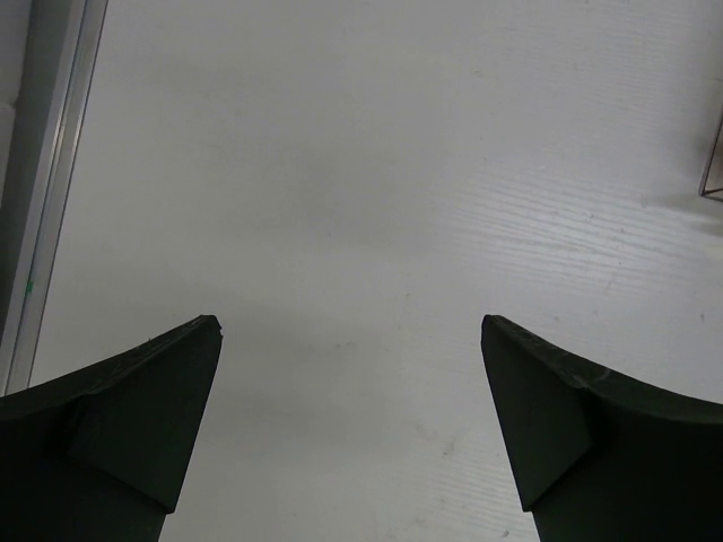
pixel (x=308, y=49) camera range: 28 centimeters
Euclidean pixel (x=541, y=456)–pixel (x=384, y=252): 19 centimeters
pixel (x=359, y=247) z-depth: 28 centimeters
pixel (x=541, y=456) or pixel (x=384, y=252) nearer camera: pixel (x=541, y=456)
Euclidean distance pixel (x=463, y=208) to pixel (x=551, y=147): 7 centimeters
